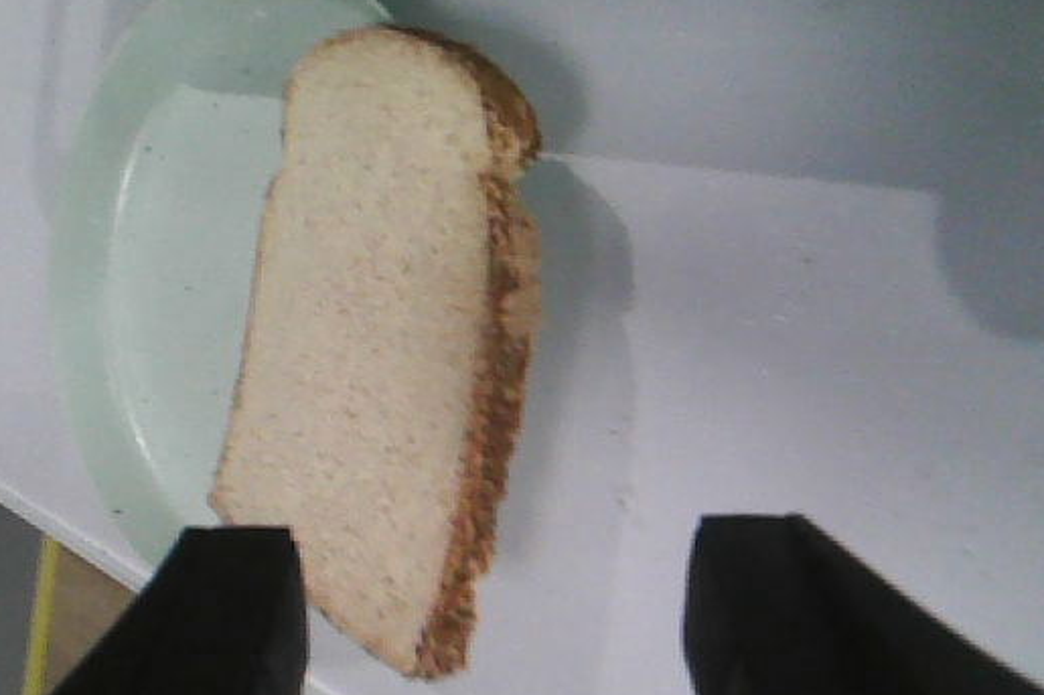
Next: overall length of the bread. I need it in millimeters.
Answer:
136
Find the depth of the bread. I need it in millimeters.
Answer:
231
